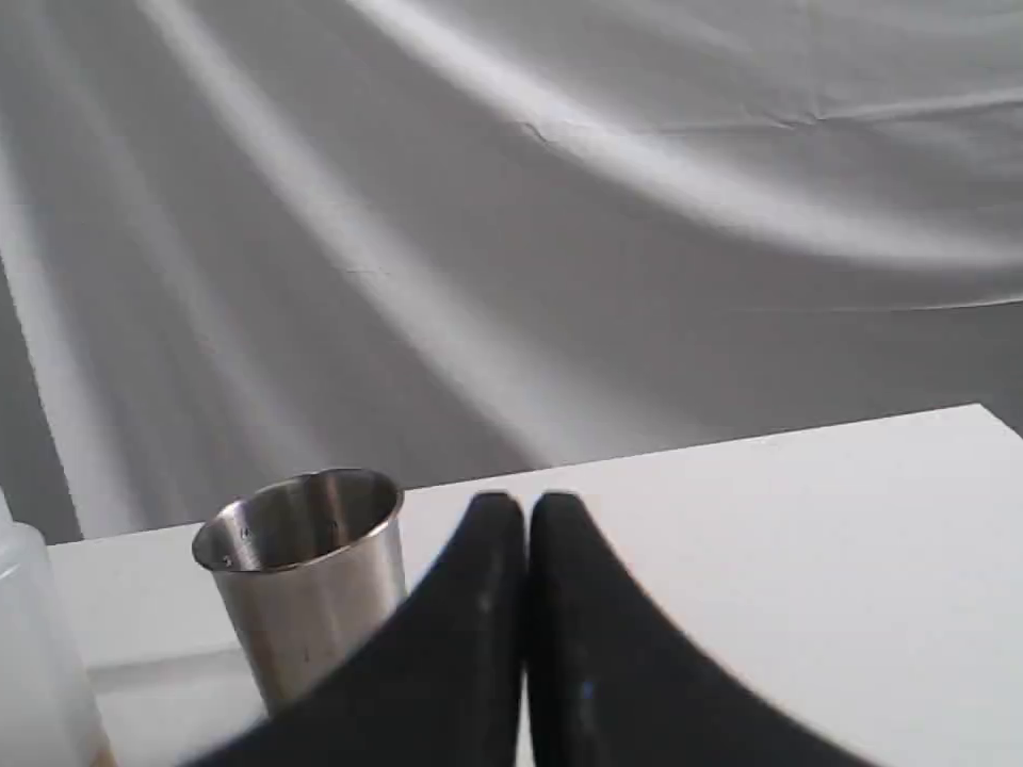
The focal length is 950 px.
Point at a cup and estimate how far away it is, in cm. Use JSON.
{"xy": [303, 582], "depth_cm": 37.3}
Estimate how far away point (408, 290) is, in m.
1.039
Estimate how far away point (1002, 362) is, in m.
1.228
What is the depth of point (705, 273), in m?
1.106
